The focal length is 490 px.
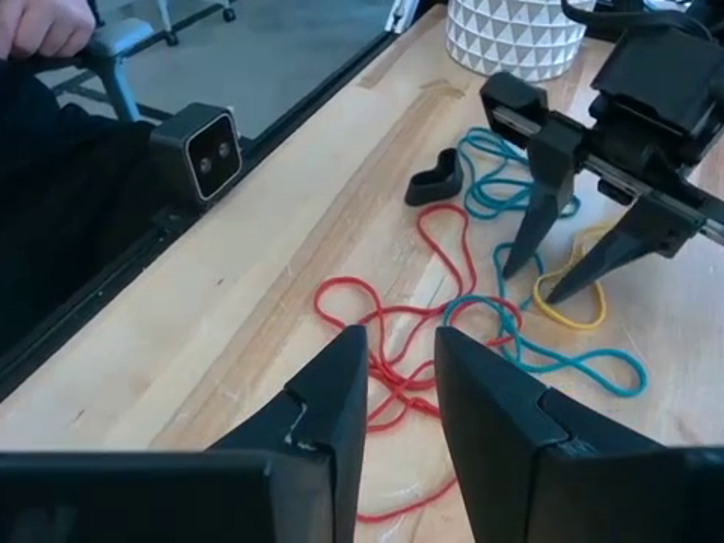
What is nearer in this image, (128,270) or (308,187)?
(128,270)

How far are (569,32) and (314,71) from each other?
1.956 metres

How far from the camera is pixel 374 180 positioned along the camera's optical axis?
1.121ft

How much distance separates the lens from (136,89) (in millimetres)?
2041

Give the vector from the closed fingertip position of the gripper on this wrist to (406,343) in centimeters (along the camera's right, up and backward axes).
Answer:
(1.1, -1.8, -14.0)

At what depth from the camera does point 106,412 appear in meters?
0.218

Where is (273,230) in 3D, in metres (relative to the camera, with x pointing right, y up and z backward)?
(-0.054, 0.026, -0.302)

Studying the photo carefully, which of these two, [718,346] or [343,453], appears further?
[718,346]

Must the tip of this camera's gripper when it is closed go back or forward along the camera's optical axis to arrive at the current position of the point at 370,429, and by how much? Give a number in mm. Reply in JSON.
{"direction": "forward", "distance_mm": 107}

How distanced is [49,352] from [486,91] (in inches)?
10.57

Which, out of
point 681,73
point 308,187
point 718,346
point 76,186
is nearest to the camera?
point 681,73

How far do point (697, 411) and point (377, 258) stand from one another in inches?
7.02

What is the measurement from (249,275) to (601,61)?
43.7 centimetres

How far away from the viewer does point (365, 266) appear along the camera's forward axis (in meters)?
0.286

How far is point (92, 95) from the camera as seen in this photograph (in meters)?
1.936

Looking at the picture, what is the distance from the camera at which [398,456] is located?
21.1 centimetres

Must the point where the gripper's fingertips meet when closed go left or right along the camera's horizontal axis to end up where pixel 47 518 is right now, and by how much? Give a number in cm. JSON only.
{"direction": "left", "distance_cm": 3.3}

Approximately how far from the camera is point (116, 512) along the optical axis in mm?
34

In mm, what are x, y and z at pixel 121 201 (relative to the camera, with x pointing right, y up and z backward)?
(-263, 77, -536)

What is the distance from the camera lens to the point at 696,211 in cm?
23.7

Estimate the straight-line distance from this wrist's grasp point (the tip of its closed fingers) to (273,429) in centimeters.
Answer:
5.2

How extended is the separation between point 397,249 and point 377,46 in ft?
0.952

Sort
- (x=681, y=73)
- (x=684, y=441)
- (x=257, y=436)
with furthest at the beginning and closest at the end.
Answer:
(x=684, y=441) > (x=681, y=73) > (x=257, y=436)

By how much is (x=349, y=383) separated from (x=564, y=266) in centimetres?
25.1

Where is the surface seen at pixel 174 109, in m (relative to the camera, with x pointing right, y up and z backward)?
(-0.748, 0.646, -1.950)

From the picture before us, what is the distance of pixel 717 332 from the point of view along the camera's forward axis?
0.868 ft
